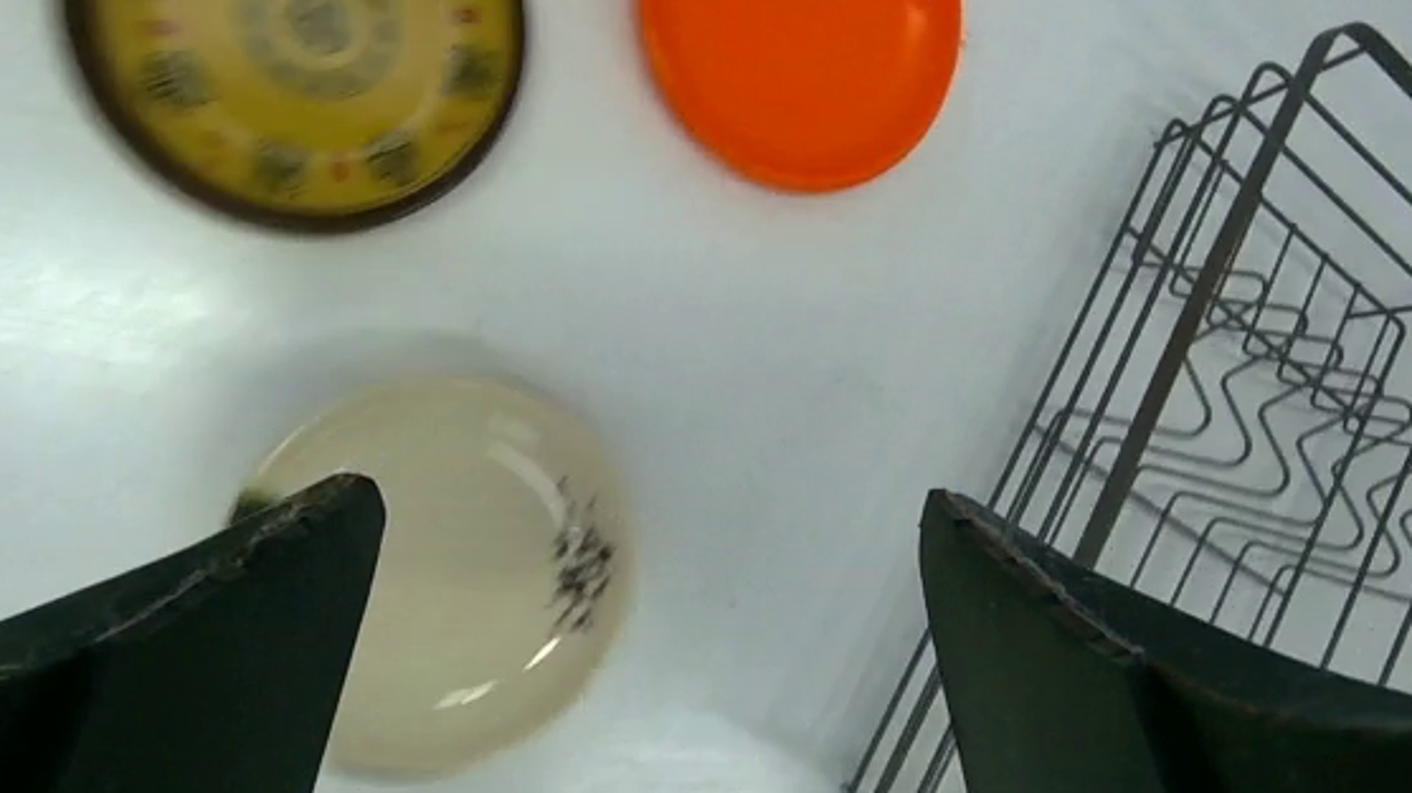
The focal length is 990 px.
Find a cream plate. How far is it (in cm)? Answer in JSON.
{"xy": [508, 556], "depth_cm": 38.3}
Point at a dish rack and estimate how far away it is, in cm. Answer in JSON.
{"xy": [1256, 437], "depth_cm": 52.6}
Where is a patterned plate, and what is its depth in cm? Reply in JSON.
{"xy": [297, 19], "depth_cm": 33.8}
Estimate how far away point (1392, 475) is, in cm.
57.7
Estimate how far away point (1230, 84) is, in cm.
50.7
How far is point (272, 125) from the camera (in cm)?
33.8
